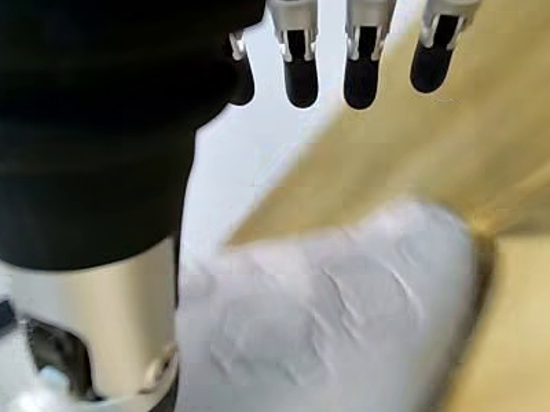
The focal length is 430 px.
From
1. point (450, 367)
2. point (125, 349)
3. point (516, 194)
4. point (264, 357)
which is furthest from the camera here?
point (516, 194)

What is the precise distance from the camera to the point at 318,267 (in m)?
0.14

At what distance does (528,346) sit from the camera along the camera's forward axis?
0.13m

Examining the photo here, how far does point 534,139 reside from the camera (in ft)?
0.54

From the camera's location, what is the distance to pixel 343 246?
153 mm

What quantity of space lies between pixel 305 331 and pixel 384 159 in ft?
0.33

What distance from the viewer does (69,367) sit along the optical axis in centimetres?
6.7

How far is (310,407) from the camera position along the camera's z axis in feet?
0.38

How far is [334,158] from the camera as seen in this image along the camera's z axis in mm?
212

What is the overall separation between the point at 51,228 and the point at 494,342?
13.8cm

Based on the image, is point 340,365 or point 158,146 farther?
point 340,365

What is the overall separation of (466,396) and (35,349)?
12.3 centimetres

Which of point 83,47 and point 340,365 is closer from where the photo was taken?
point 83,47

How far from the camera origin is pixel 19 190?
52mm

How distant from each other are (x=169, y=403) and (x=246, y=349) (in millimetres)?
37

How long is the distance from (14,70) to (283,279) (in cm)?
10.2

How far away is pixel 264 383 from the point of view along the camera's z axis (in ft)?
0.38

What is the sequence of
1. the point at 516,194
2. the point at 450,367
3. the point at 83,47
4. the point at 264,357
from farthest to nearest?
the point at 516,194 > the point at 450,367 > the point at 264,357 > the point at 83,47

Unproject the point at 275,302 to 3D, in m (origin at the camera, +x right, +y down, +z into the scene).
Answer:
(0.000, 0.029, 0.129)

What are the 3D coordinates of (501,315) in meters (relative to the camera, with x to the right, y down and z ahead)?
(0.076, 0.037, 0.147)

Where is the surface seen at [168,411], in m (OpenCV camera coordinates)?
(-0.020, 0.039, 0.084)

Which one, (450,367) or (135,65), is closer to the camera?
(135,65)

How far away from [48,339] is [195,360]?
52 millimetres
